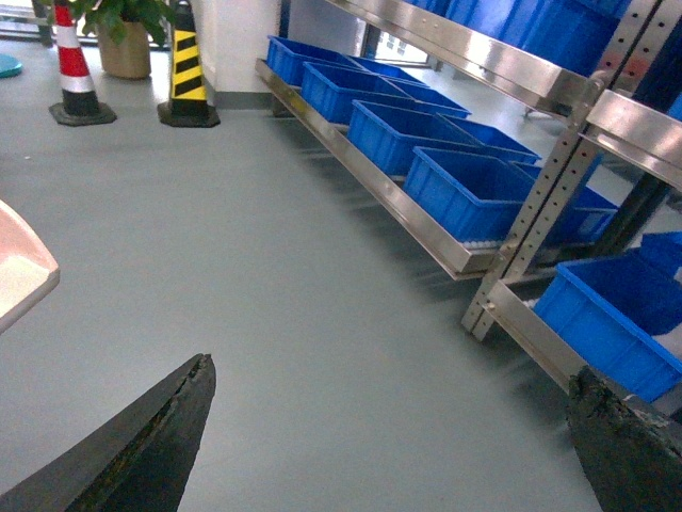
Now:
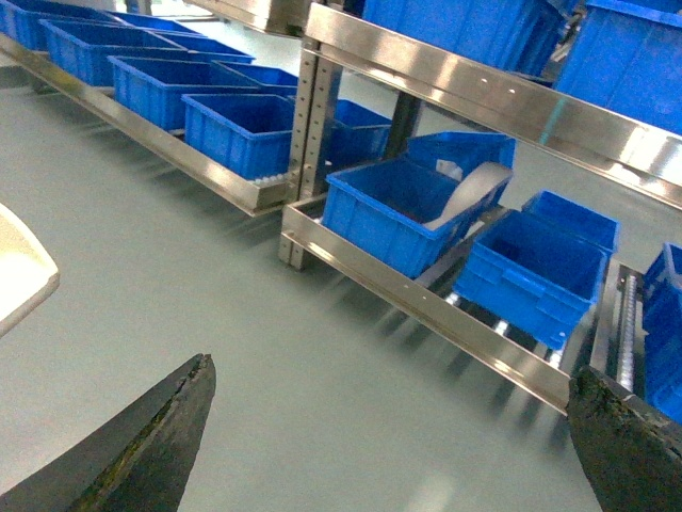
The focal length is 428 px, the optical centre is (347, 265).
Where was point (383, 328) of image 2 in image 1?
[564, 438]
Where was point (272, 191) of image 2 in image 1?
[480, 259]
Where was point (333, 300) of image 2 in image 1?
[511, 385]
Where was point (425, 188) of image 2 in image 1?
[655, 295]
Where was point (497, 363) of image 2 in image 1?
out of view
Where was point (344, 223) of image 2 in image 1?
[564, 319]
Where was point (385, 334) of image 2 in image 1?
[565, 446]
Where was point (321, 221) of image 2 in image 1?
[533, 307]
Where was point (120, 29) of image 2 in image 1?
[360, 74]
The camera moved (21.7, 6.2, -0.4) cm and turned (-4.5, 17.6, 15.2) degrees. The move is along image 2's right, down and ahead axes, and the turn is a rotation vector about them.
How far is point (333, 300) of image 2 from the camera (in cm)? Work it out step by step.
In image 1: (511, 385)
Lens distortion: small
Corrected for the turn = (511, 385) rotated by (4.5, -17.6, -15.2) degrees = (391, 316)
Disparity in x = 391 - 333 = 58 px
Pixels from centre = 391 - 347 = 44 px
Depth = (focal length * move right - pixels from centre * move ahead) / disparity = (428 * 21.7 - 44 * (-0.4)) / 58 = (9287.6 - (-17.6)) / 58 = 9305.2 / 58 = 160.4 cm
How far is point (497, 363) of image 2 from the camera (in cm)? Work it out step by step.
In image 1: out of view, so can't triangulate
Depth ≈ 107.9 cm
